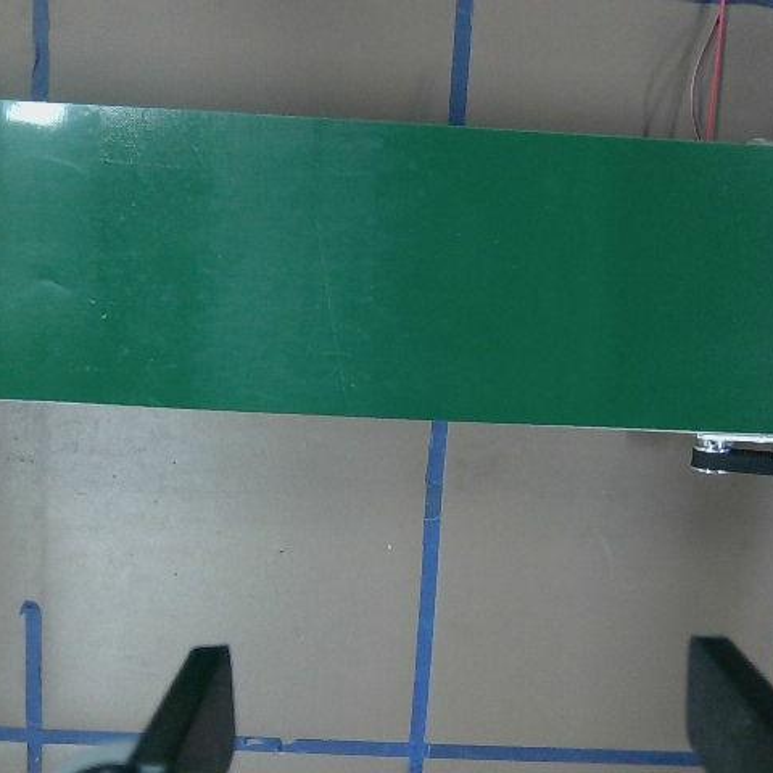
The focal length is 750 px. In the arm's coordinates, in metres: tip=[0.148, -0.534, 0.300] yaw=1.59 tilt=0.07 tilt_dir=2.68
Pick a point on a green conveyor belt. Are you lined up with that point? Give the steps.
Green conveyor belt: pixel (129, 256)
Spot straight below the gripper: (405, 455)
Gap right in the picture ≈ -0.138 m
Gap up in the picture ≈ 0.116 m
Picture right, in the arm's axes = (cos(yaw), sin(yaw)) = (cos(1.59), sin(1.59)) = (-0.019, 1.000)
Picture up, in the arm's axes = (-sin(yaw), cos(yaw)) = (-1.000, -0.019)
Move = gap right × picture right + gap up × picture up = -0.138 × (-0.019, 1.000) + 0.116 × (-1.000, -0.019) = (-0.113, -0.140) m
Goal = tip + move = (0.148, -0.534) + (-0.113, -0.140) = (0.035, -0.674) m
Length of the move = √((-0.113)² + (-0.140)²) = 0.180 m
Lined up (within 0.02 m)? 0.180 ≥ 0.02, so no
